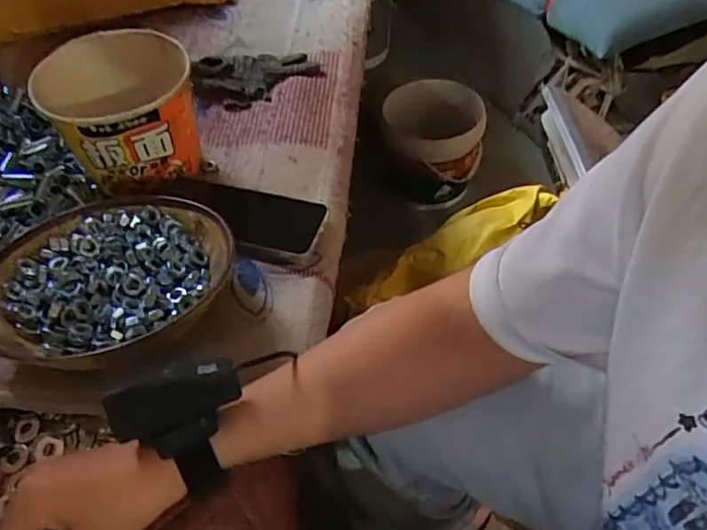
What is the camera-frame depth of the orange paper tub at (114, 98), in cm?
57.2
